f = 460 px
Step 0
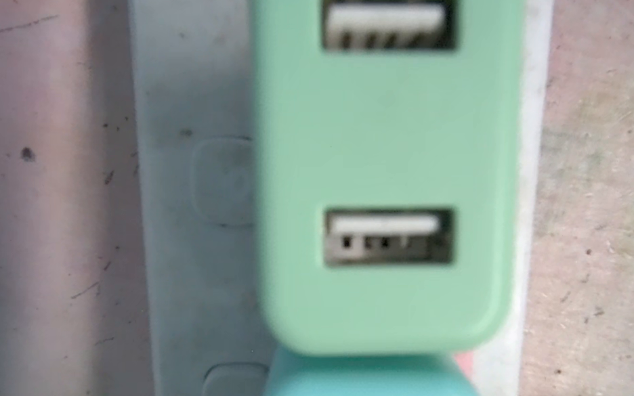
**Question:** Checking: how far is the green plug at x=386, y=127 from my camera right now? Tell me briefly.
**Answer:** Close to 1.7 inches.

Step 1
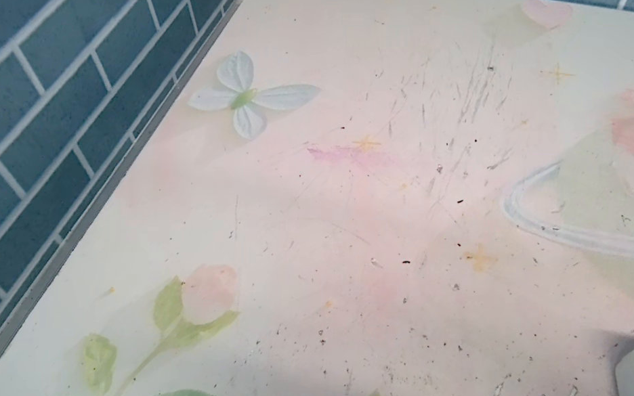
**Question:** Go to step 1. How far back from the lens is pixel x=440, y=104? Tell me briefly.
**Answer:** Looks like 17.2 inches.

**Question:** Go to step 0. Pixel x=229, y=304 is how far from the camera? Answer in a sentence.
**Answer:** The camera is 3.6 inches from pixel x=229, y=304.

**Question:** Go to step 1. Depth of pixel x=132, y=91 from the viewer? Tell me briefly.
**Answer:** About 19.6 inches from the camera.

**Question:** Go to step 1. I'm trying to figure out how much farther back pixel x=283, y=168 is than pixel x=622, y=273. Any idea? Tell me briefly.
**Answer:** Close to 3.7 inches.

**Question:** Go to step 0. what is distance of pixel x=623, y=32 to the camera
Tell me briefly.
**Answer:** Around 4.7 inches.

